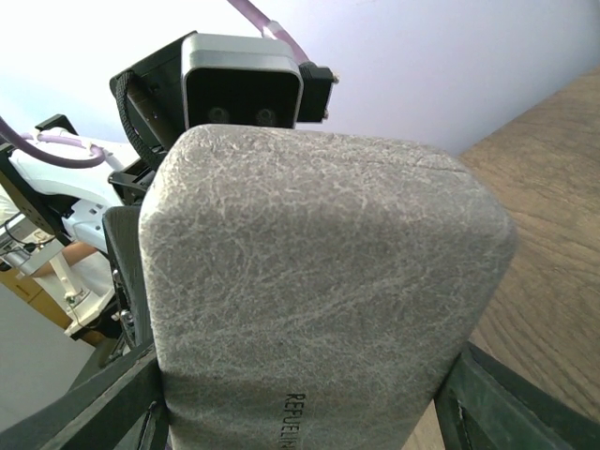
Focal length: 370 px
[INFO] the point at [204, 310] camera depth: 0.068 m
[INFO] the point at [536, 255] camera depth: 0.388 m
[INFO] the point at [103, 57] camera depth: 0.611 m
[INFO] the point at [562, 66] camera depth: 0.675 m
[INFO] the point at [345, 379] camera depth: 0.082 m
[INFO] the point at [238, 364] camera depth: 0.077 m
